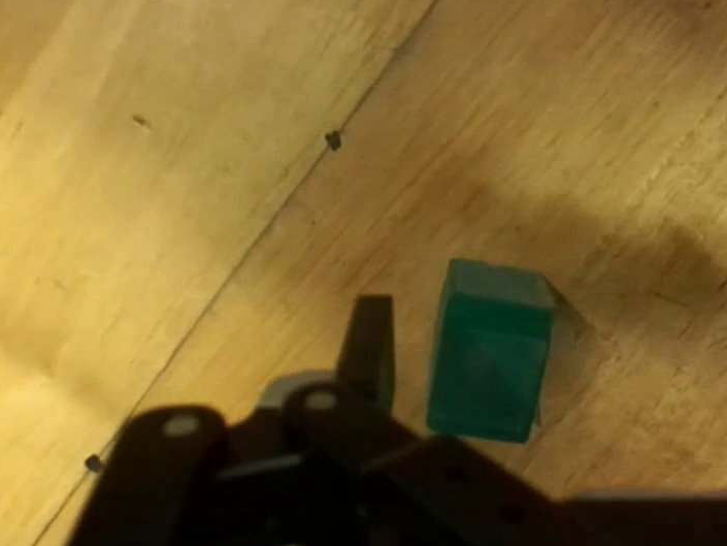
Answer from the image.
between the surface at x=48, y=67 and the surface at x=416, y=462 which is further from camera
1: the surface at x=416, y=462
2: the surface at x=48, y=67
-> 2
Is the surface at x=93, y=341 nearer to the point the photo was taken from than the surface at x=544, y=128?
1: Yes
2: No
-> 2
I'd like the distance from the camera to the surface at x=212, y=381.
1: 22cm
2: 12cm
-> 1
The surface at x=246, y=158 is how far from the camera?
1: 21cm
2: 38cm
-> 1
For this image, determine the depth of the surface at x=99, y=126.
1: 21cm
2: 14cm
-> 1
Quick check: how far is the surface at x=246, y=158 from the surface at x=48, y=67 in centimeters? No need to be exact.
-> 6cm.
